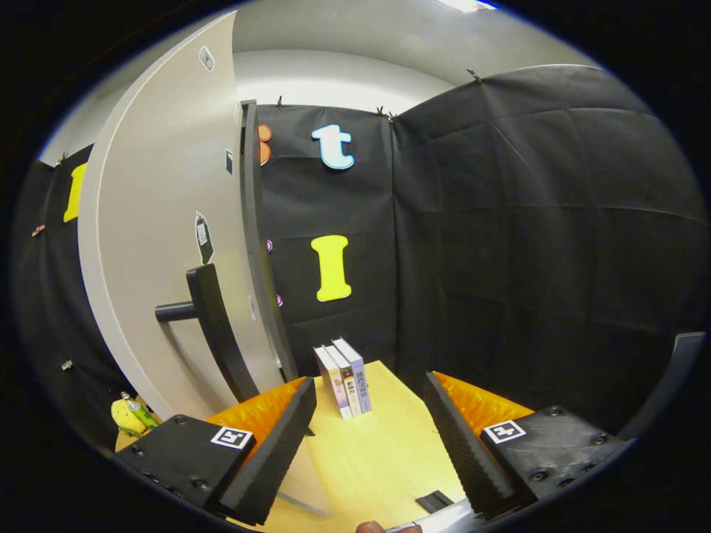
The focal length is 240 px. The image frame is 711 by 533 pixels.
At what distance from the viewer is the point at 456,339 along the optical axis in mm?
802

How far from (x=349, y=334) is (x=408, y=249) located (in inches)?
19.55

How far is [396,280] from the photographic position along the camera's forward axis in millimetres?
1050

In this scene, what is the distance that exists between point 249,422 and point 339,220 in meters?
0.896

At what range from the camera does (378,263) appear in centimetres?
100.7

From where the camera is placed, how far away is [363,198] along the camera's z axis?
3.104 ft

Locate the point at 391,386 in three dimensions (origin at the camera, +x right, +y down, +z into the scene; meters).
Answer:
(0.106, 0.427, 0.644)

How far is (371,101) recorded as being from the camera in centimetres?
88.5

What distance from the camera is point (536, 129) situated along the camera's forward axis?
37.2cm

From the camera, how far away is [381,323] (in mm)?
1053

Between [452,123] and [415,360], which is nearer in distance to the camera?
[452,123]

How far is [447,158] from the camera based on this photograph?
2.270 feet

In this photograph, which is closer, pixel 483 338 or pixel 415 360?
pixel 483 338

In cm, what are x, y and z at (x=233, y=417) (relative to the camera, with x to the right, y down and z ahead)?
(-5.9, 8.1, 7.8)

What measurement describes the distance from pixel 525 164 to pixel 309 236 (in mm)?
785

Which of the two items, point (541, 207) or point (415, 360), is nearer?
point (541, 207)

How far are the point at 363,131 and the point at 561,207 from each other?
85.3 centimetres

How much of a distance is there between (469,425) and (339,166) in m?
0.985

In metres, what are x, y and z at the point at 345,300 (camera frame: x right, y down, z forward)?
(-0.042, 0.164, 0.983)

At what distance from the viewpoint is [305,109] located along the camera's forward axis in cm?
78.2

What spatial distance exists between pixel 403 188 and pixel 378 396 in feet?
2.924

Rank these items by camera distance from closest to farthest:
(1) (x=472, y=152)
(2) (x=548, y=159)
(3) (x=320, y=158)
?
(2) (x=548, y=159) < (1) (x=472, y=152) < (3) (x=320, y=158)

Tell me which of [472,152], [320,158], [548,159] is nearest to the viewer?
[548,159]
